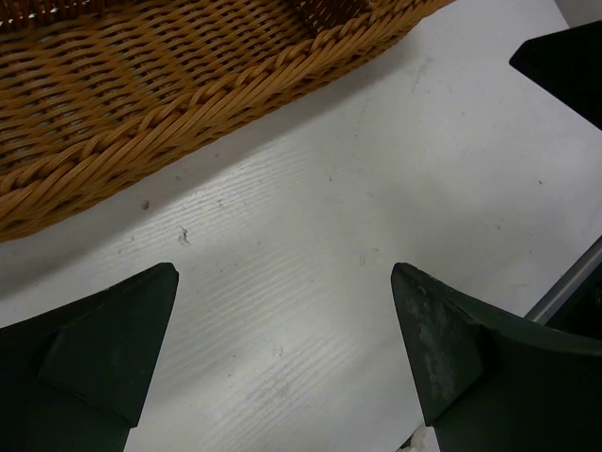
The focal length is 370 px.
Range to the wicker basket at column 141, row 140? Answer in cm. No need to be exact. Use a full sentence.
From where the picture was taken, the wicker basket at column 141, row 140 is about 15 centimetres away.

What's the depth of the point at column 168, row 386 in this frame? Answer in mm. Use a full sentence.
The z-distance from the camera to the point at column 168, row 386 is 188 millimetres.

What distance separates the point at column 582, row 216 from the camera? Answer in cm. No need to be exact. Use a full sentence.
From the viewpoint of this photo, the point at column 582, row 216 is 39 centimetres away.

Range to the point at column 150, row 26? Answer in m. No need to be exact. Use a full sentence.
The estimated depth of the point at column 150, row 26 from the camera is 0.23 metres.

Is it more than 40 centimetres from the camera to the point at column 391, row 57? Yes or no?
no

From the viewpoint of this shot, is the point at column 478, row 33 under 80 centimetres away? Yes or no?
yes

